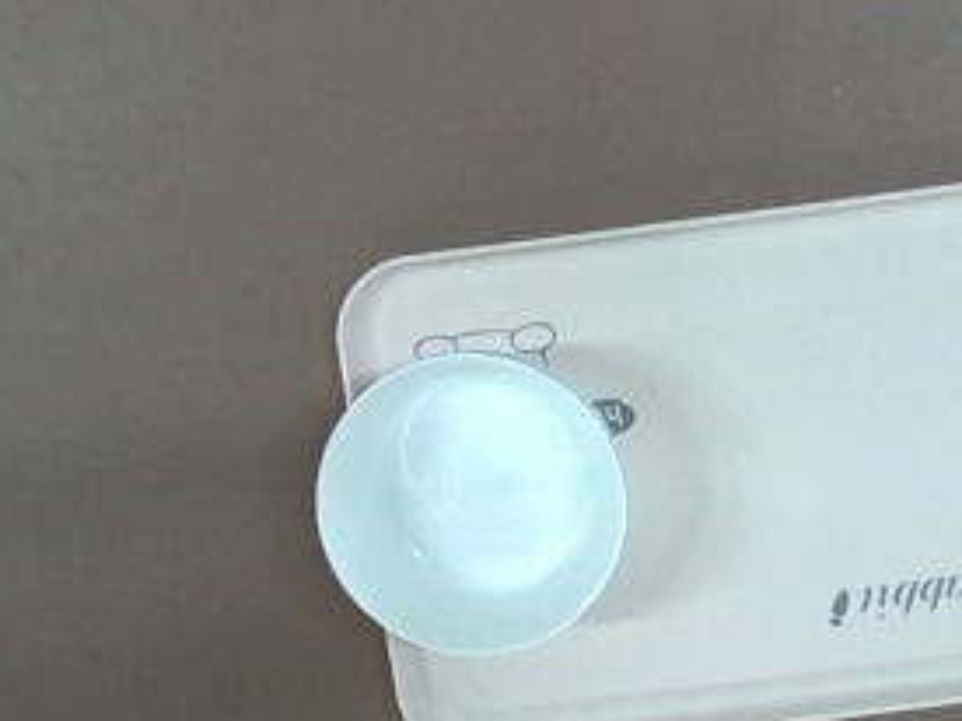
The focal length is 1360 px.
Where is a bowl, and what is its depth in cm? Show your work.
Pixel: (470, 512)
Endpoints: (316, 505), (627, 505)
Apparent size = 627 - 316 = 311 px
Real size ≈ 12.3 cm
Depth = focal length × real size / apparent size = 1360 × 12.3 / 311 = 53.8 cm
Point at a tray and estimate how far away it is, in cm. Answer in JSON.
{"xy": [918, 463], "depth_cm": 57.4}
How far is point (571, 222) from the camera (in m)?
0.56
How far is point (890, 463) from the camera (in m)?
0.57
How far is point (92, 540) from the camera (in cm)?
58.5
